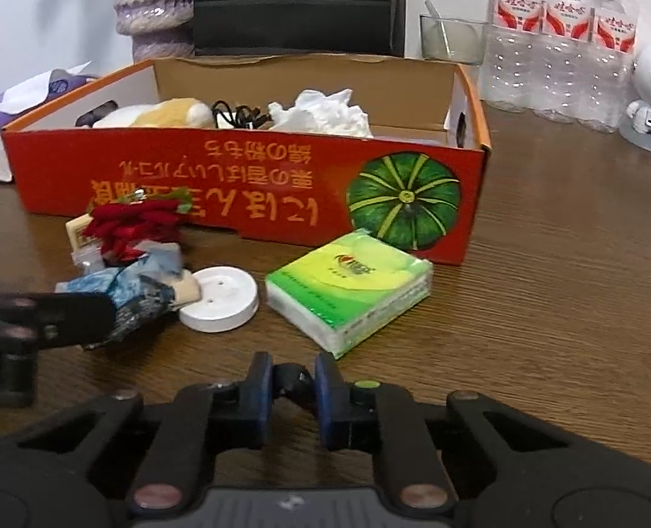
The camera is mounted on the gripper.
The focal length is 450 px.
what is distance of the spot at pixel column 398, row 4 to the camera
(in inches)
18.1 inches.
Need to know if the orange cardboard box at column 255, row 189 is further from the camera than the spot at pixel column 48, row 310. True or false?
True.
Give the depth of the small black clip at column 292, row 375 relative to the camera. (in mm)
127 millimetres.
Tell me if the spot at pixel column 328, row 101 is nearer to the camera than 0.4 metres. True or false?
True.
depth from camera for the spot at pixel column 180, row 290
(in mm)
201 millimetres.
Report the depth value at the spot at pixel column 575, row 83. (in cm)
46.8 centimetres.
